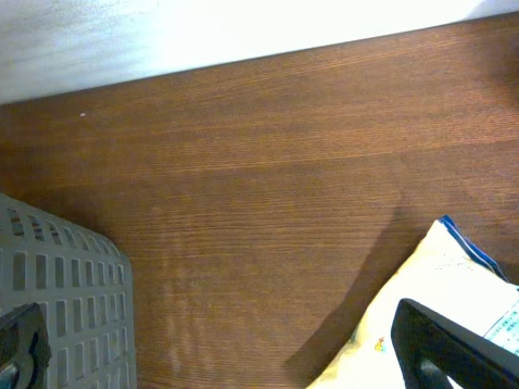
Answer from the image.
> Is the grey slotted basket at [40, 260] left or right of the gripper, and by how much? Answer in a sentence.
To line the gripper up with the grey slotted basket at [40, 260], it needs to move 15.0 cm to the left.
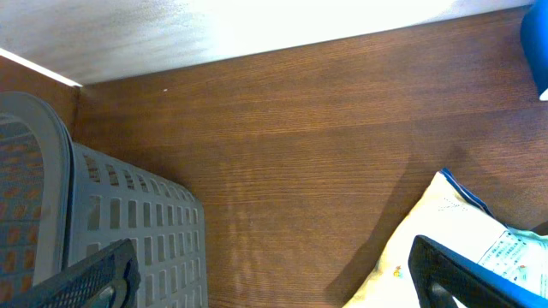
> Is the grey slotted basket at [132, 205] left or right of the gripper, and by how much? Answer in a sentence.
To line the gripper up with the grey slotted basket at [132, 205], it needs to move 14.6 cm to the left.
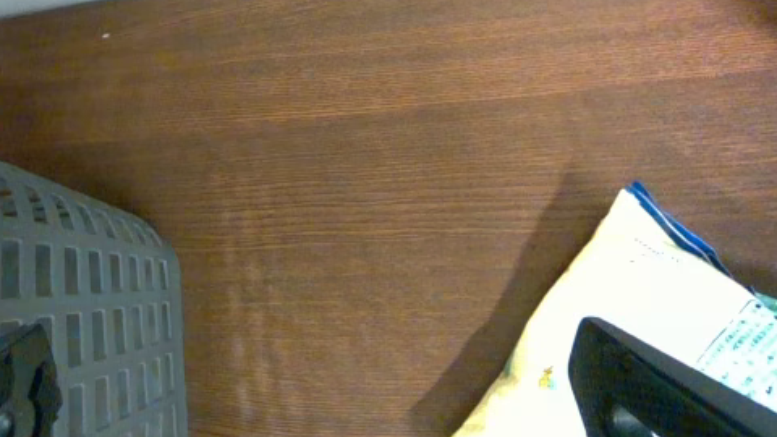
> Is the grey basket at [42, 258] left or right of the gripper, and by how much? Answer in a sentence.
To line the gripper up with the grey basket at [42, 258], it needs to move 14.7 cm to the left.
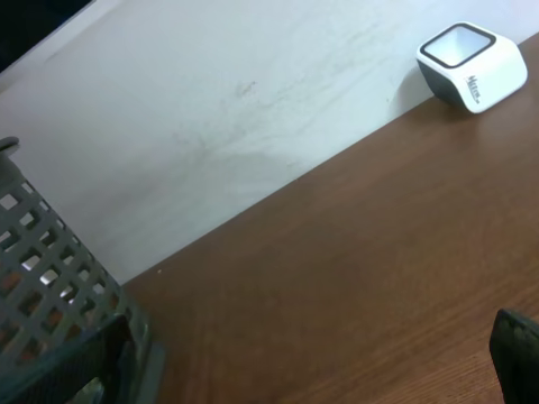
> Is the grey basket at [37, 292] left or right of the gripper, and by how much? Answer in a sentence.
To line the gripper up with the grey basket at [37, 292], it needs to move 24.3 cm to the left.
